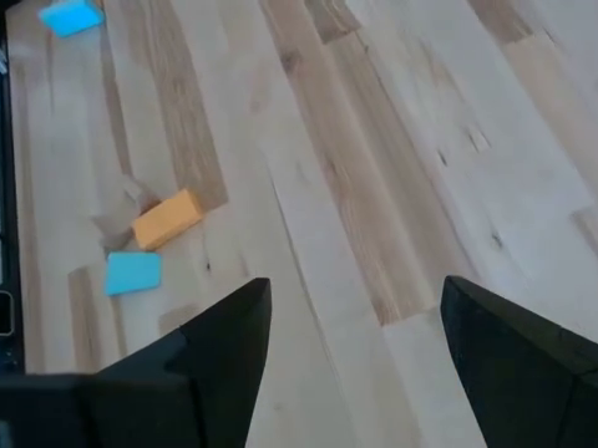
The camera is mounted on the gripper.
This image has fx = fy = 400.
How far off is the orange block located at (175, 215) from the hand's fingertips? 28 centimetres.
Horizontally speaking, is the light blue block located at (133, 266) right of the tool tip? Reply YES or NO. NO.
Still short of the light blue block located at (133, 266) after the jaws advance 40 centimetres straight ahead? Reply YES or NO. NO.
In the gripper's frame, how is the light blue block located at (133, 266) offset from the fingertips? 17 centimetres left; 10 centimetres down; 22 centimetres forward.
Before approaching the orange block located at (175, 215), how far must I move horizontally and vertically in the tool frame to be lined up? 14 centimetres left; 6 centimetres down.
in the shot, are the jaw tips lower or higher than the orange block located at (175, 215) Lower.
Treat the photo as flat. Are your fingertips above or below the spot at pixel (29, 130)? Below.
